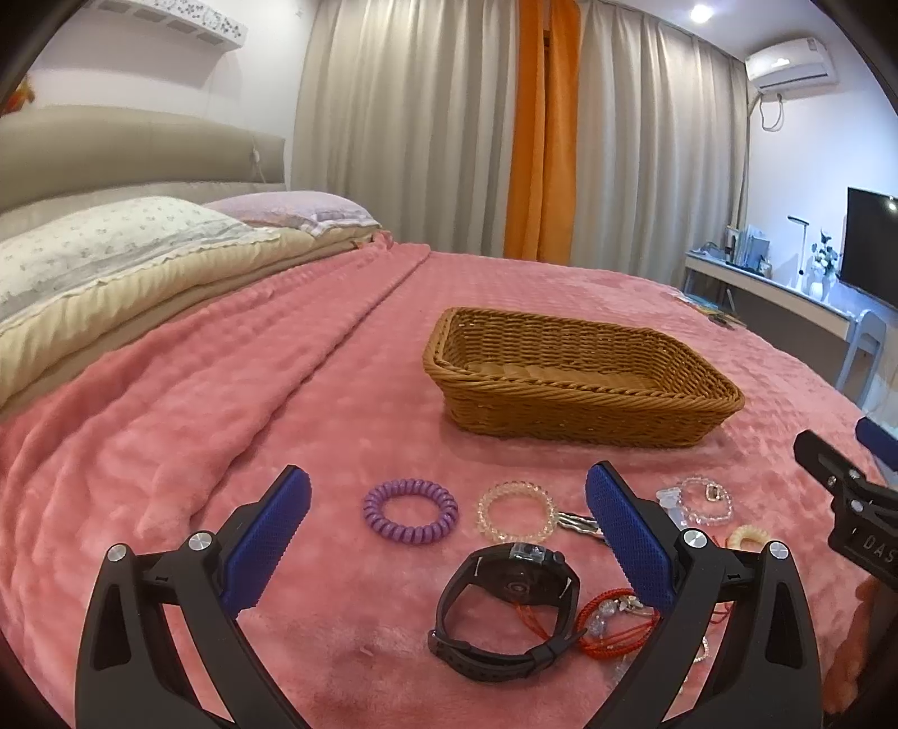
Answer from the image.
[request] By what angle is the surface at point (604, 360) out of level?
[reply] 59°
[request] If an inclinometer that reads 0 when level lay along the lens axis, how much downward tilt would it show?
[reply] 24°
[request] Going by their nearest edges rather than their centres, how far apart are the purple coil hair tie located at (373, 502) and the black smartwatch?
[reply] 3 centimeters
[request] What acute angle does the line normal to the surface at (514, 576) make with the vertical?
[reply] 80°
